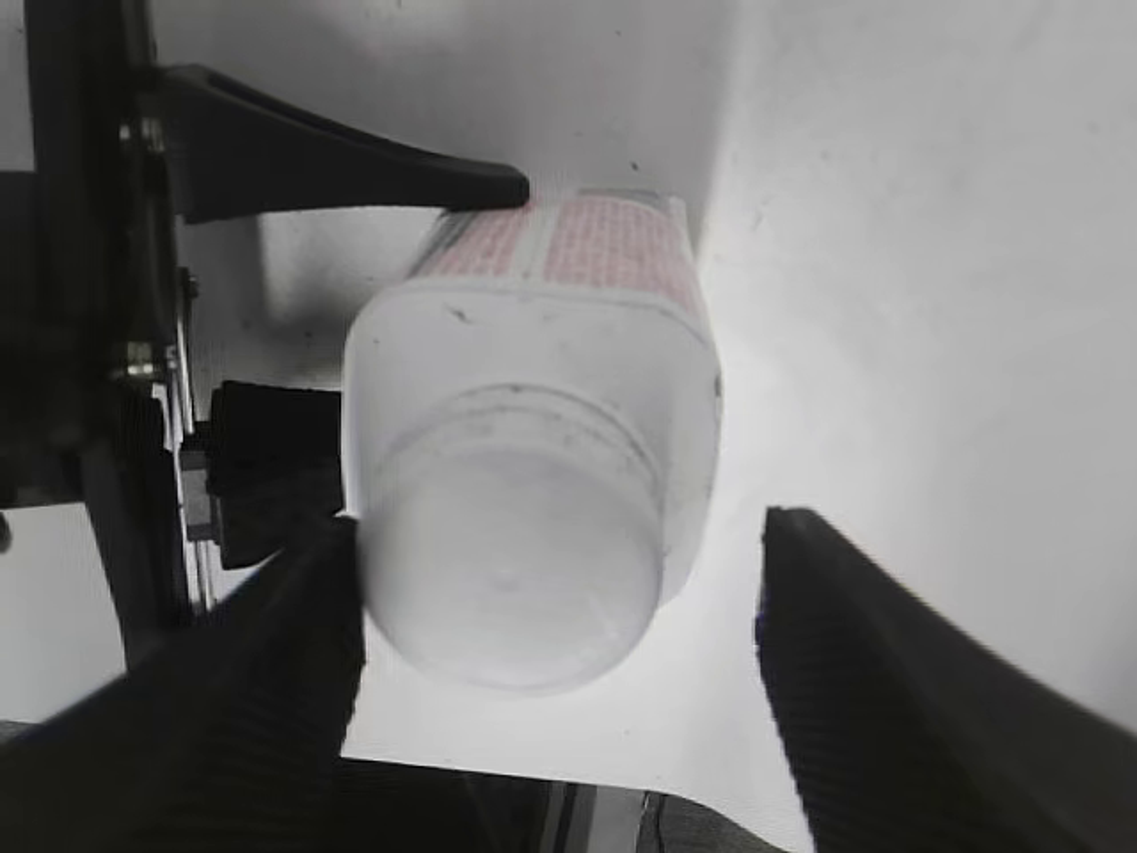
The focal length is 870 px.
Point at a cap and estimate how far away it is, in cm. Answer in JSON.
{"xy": [507, 569], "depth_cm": 10.5}
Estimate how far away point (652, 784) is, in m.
0.293
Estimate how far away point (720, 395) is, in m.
0.128
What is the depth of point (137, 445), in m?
0.174
